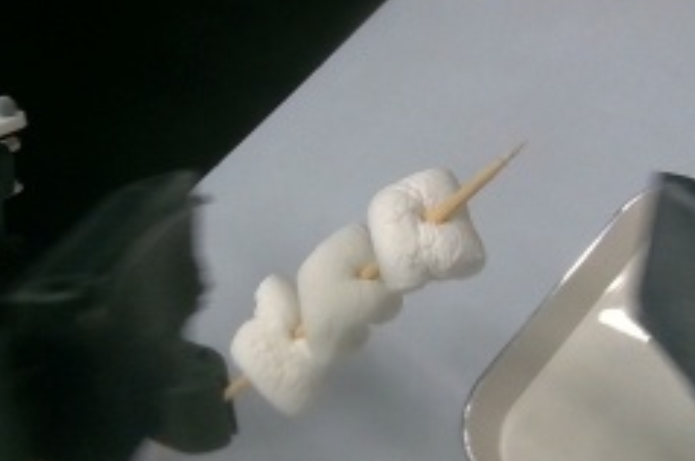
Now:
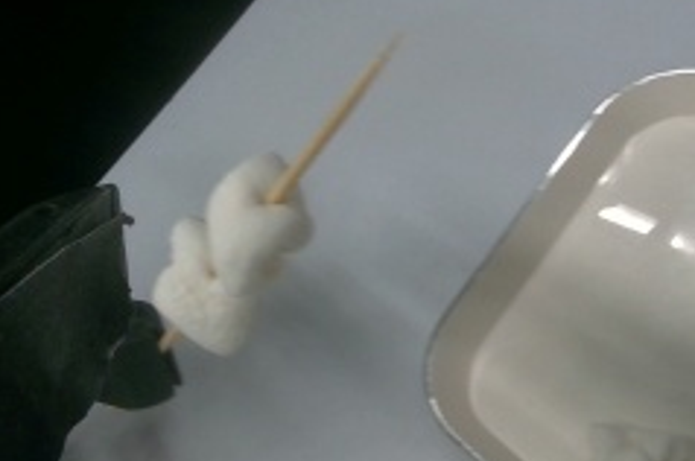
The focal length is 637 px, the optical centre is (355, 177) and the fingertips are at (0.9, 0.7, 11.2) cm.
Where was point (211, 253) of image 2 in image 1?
[297, 316]
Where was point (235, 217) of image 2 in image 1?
[327, 287]
